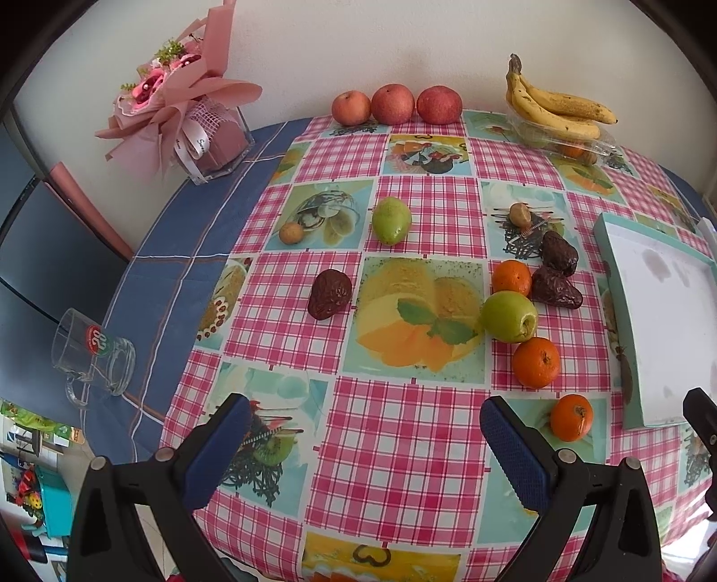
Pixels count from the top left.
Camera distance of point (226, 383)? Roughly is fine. Maybe 23 centimetres.
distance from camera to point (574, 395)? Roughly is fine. Roughly 15 centimetres from the viewpoint.
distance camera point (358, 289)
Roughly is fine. About 25 centimetres.
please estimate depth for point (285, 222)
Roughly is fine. That's 31 centimetres.
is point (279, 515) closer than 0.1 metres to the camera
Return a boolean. False
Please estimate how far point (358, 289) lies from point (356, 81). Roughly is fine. Roughly 45 centimetres.
